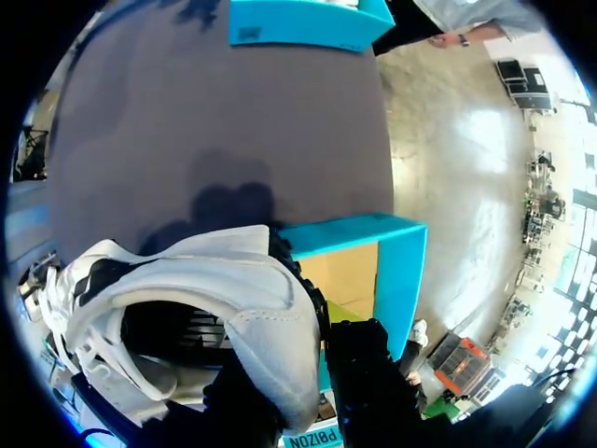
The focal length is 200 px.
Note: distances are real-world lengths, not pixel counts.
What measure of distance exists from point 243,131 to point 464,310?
3.99 meters

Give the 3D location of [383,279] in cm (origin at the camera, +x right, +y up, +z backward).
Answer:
(17.1, -11.9, -43.6)

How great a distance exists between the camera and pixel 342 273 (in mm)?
429

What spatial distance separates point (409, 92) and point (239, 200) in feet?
5.70

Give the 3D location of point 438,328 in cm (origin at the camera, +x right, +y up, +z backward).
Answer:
(197.7, -153.4, -230.4)

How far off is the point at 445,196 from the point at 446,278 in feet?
3.45

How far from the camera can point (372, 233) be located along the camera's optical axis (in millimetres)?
280

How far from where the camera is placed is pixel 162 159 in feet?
0.87

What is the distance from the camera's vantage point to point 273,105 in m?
0.31

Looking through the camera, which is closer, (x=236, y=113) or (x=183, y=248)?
(x=183, y=248)

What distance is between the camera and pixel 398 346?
39.8 centimetres

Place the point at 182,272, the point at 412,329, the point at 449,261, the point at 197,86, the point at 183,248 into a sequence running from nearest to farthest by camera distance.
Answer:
the point at 182,272
the point at 183,248
the point at 197,86
the point at 412,329
the point at 449,261

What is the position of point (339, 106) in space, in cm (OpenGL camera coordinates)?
(5.5, 25.0, -34.2)

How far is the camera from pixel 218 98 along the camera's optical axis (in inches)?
10.67

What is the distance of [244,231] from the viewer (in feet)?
0.41

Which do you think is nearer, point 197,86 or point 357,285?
point 197,86

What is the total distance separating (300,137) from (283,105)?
7.3cm

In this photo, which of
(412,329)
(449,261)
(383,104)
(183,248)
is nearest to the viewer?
(183,248)

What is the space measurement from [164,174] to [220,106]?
6.27 inches

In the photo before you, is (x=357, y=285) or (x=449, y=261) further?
(x=449, y=261)

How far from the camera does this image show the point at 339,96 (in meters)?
0.34

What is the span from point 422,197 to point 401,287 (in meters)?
1.41

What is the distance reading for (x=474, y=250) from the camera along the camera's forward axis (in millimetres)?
2090
